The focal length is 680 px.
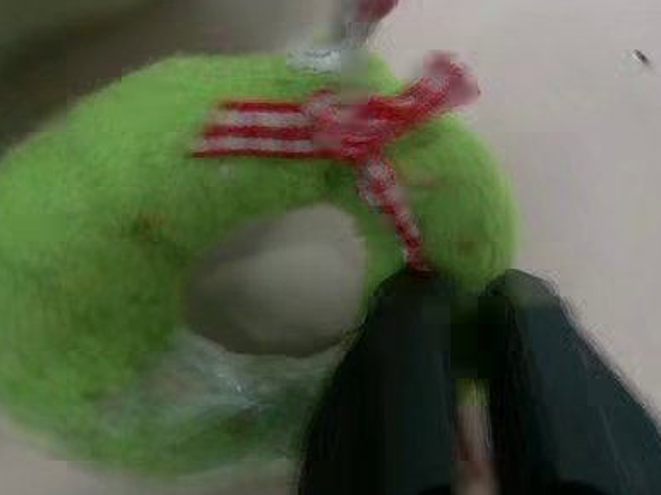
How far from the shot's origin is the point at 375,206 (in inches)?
3.52

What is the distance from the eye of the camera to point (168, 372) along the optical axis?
3.63 inches

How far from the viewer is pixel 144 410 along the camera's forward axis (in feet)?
0.296

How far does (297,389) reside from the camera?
98 millimetres

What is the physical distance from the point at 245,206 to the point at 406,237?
0.021 m

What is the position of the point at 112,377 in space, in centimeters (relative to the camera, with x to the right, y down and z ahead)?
(-2.8, 1.6, 8.9)

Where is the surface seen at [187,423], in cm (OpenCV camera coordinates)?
(-1.9, 2.3, 9.2)

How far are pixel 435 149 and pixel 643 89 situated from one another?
9.5 cm

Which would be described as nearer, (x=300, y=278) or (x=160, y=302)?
(x=160, y=302)

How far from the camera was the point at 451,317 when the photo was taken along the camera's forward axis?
0.289ft

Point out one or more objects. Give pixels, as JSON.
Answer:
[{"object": "green plush keychain", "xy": [214, 257]}]

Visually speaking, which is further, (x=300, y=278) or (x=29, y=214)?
(x=300, y=278)

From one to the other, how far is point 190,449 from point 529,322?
4.7 cm

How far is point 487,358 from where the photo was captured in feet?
0.271

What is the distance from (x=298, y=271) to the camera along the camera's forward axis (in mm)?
112

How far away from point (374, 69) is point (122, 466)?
0.203ft

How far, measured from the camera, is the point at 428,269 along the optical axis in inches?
3.51
